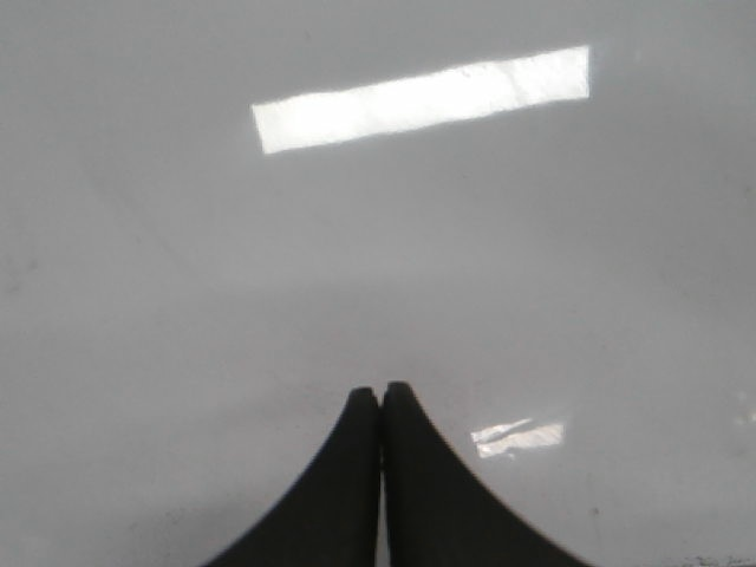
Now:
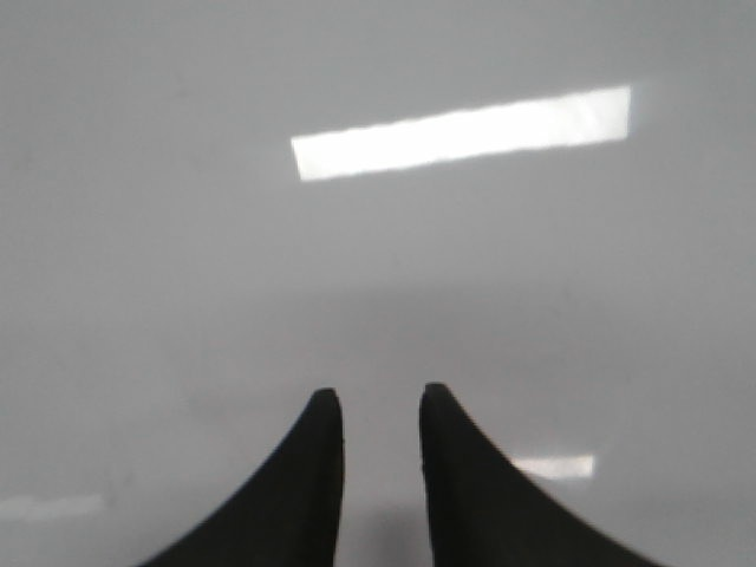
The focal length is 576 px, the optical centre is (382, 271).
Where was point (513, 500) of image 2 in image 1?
on the gripper
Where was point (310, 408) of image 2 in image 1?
on the gripper
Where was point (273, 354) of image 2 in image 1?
[191, 148]
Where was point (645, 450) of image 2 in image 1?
[558, 221]
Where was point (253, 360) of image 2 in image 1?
[171, 154]
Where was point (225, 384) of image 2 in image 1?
[142, 177]
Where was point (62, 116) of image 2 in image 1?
out of view
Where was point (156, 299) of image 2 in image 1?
[68, 99]
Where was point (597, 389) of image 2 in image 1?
[513, 167]
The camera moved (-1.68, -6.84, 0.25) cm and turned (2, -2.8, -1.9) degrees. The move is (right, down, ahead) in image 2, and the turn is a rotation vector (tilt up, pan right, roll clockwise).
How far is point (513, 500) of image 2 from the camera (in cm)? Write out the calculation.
In image 1: it moves with the camera, so can't triangulate
Estimated depth ≈ 7.4 cm
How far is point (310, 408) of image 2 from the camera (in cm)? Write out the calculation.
In image 1: it moves with the camera, so can't triangulate
Estimated depth ≈ 10.1 cm
